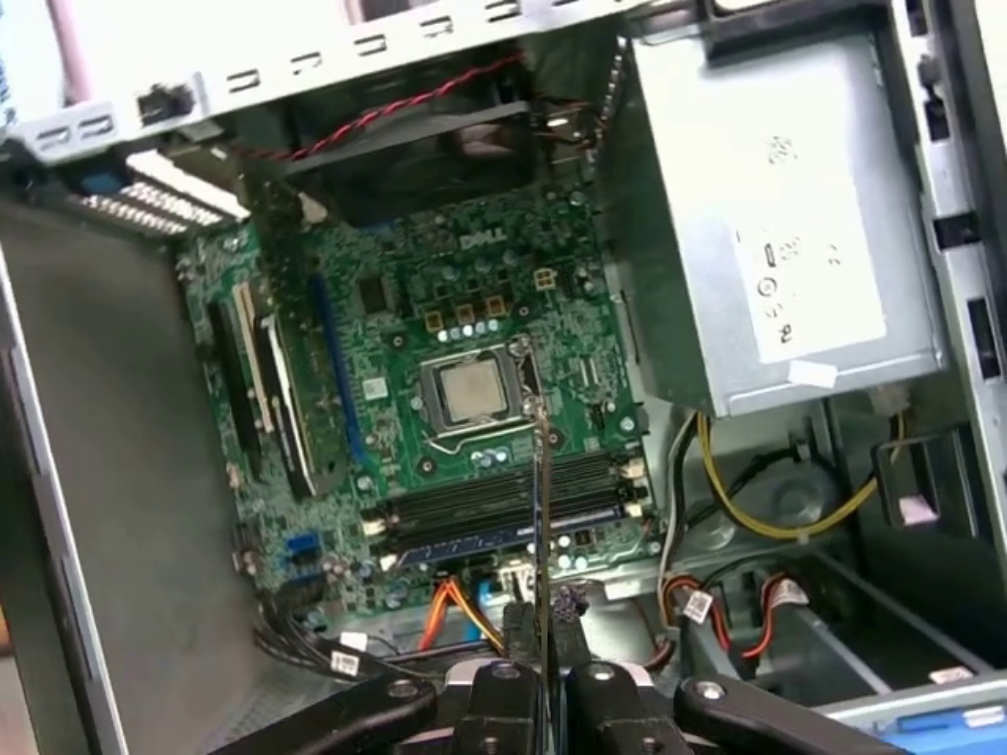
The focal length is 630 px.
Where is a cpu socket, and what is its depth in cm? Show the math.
Location: (474, 389)
Endpoints: (425, 403), (537, 377)
Size in pixels = sqrt((537 - 425)**2 + (403 - 377)**2) = 115 px
True size ~ 6.6 cm
Distance = focal length * true size / size in pixels = 630 * 6.6 / 115 = 36.2 cm
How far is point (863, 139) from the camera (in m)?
0.208
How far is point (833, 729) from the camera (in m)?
0.090
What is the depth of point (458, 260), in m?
0.360
